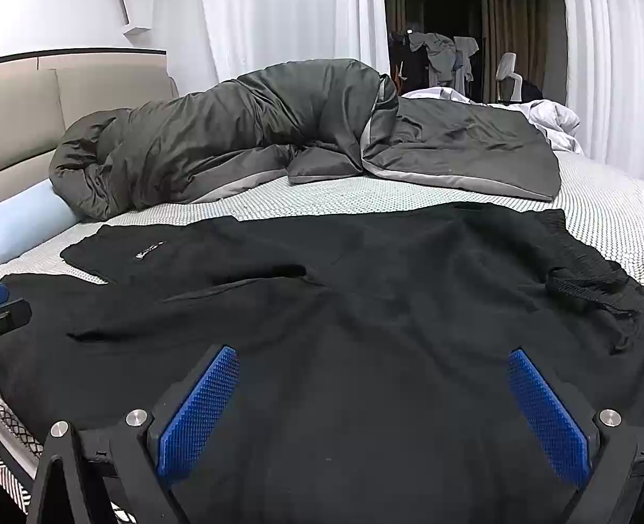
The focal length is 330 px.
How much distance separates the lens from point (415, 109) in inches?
36.46

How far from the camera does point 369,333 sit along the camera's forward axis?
21.3cm

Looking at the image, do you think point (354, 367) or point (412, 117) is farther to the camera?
point (412, 117)

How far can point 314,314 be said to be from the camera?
24.3cm

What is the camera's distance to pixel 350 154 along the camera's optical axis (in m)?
0.80

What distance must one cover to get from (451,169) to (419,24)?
3344mm

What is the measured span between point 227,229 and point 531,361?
0.45m

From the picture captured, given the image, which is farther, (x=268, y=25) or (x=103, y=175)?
(x=268, y=25)

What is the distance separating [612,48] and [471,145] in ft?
5.81

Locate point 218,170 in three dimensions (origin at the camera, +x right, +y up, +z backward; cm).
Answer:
(-27.2, 22.9, -78.4)

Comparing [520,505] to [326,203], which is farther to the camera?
[326,203]

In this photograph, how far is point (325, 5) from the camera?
5.072 feet

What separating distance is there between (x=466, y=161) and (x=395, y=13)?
3185mm

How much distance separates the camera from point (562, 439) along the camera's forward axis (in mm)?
57

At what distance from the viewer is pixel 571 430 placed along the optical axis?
0.05m

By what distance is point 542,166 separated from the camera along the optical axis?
0.61m

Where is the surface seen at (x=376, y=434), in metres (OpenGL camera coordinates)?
(0.025, -0.089, -0.149)

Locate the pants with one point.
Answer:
(385, 316)
